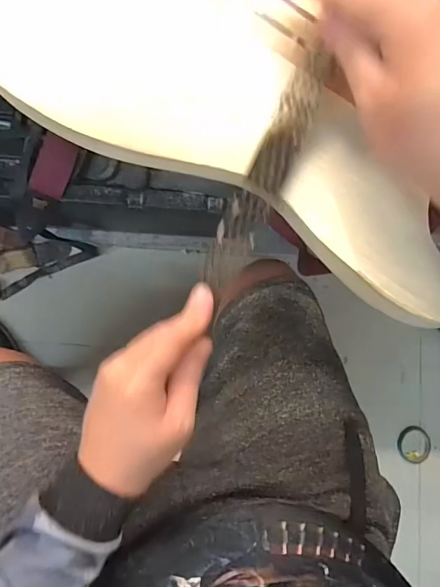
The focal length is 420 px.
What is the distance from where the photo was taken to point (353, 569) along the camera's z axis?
1.136ft

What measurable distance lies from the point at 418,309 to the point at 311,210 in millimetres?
107

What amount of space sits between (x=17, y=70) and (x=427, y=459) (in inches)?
47.68

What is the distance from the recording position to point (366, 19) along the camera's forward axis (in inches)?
9.43

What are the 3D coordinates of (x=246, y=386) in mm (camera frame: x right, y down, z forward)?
(32, 113, 504)

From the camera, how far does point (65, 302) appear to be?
1054 mm

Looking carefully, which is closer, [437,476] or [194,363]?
[194,363]

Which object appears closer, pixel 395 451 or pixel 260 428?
pixel 260 428

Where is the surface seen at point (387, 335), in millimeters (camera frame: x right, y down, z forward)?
(475, 121, 1165)

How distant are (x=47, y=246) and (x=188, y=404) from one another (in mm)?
846

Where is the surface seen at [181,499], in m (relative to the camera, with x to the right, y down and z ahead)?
(-0.041, 0.220, 0.437)

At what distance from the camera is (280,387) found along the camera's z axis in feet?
1.616

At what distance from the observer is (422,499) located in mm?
1075

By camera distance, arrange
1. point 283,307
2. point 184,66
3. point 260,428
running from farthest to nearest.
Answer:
point 283,307, point 260,428, point 184,66

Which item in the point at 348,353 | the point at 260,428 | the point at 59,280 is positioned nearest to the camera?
the point at 260,428

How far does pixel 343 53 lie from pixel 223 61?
0.102m

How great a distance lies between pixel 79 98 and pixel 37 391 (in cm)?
34.3

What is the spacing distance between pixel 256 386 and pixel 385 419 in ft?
2.743

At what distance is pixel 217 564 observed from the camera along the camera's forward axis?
0.334m

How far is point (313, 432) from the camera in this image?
1.546 feet

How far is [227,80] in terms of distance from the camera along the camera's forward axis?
329 millimetres

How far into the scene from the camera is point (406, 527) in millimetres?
1082
